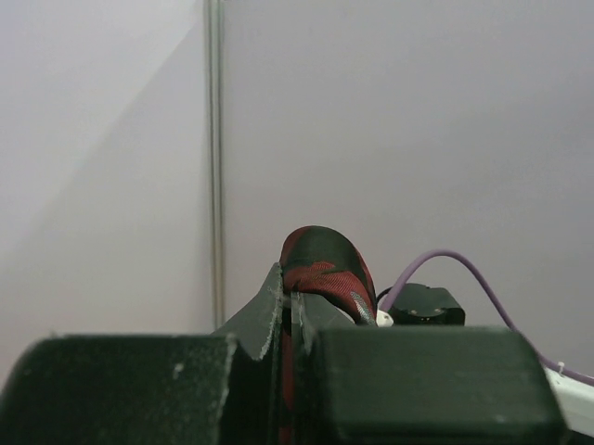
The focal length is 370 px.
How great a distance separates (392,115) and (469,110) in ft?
0.46

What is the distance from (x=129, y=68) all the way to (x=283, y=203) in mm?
437

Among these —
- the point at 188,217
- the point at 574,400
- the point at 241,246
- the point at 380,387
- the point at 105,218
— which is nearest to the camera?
the point at 380,387

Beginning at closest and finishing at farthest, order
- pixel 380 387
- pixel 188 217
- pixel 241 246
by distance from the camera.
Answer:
pixel 380 387
pixel 188 217
pixel 241 246

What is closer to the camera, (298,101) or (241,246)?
(298,101)

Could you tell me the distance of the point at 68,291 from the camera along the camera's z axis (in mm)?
707

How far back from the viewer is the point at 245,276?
1.04 m

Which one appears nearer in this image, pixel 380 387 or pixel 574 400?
pixel 380 387

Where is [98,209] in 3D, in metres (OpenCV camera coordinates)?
(-0.398, -0.031, 0.725)

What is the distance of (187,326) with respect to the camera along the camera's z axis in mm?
1037

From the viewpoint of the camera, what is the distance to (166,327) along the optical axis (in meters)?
0.96

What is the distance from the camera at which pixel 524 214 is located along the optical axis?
65.4cm

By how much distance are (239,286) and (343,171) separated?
47.7 centimetres

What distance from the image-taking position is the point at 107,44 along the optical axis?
665 millimetres

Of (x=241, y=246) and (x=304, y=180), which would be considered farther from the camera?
(x=241, y=246)

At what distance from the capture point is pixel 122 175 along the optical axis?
0.75m

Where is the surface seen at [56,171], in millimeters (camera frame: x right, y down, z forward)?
(-428, -93, 639)

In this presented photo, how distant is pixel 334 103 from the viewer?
2.523 feet

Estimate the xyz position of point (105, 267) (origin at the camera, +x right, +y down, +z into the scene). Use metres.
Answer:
(-0.407, 0.091, 0.766)

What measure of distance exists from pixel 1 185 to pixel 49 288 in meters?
0.21

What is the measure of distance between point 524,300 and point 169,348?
2.654 feet

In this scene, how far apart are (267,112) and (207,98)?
171 millimetres

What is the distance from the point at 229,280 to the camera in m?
1.08
